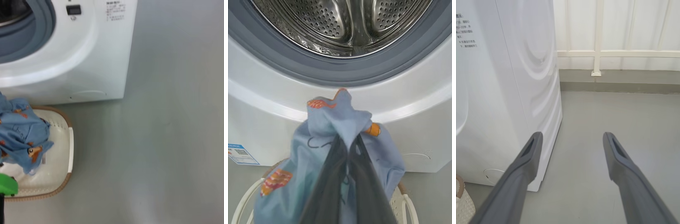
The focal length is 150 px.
<question>What is the depth value of the washing machine at (433, 102)? Tell me briefly.</question>
<answer>About 230 millimeters.</answer>
<question>Is the separation between the steel drum at (340, 22) and the camera under 190 millimeters? Answer yes or no.</question>
<answer>no</answer>
<question>What's the range from the camera to the blue sticker at (237, 153)? Tell me briefly.</question>
<answer>About 386 millimeters.</answer>
<question>Not the pixel distance, the real one: how far is pixel (437, 59) from the steel drum at (340, 22)? Tell me briefly.</question>
<answer>Roughly 362 millimeters in a straight line.</answer>
<question>Quick check: how far is the blue sticker at (237, 153) from the washing machine at (433, 102)? Answer in a sentence.</question>
<answer>It comes to 440 millimeters.</answer>
<question>What distance is pixel (355, 9) from the camera at? Tell me briefly.</question>
<answer>433 millimeters or so.</answer>
<question>pixel (450, 145) or pixel (308, 81) nearer to camera
Tell me briefly.</question>
<answer>Pixel (308, 81), I think.</answer>
